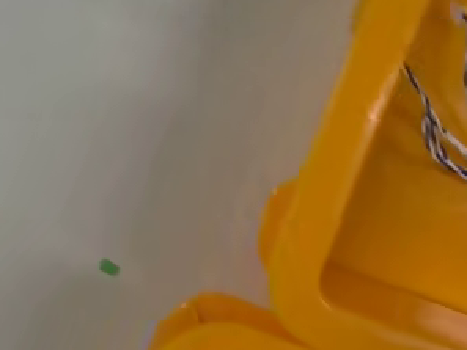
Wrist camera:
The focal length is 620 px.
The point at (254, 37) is 0.0 cm above the table.
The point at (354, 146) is 6.7 cm above the table.
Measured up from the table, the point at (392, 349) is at 6.7 cm.
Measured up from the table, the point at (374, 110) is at 6.7 cm.
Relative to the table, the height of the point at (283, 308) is 6.7 cm.
